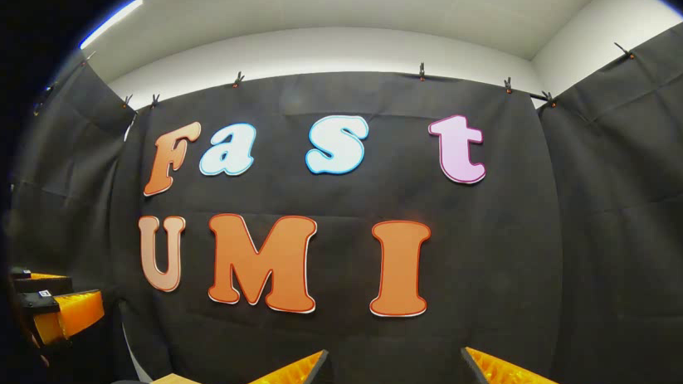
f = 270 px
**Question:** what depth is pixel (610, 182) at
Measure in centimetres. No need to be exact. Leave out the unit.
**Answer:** 51

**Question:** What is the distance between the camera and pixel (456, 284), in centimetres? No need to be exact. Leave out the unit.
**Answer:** 67

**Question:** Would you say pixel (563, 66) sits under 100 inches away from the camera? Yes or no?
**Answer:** yes

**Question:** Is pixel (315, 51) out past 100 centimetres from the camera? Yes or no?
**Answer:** yes

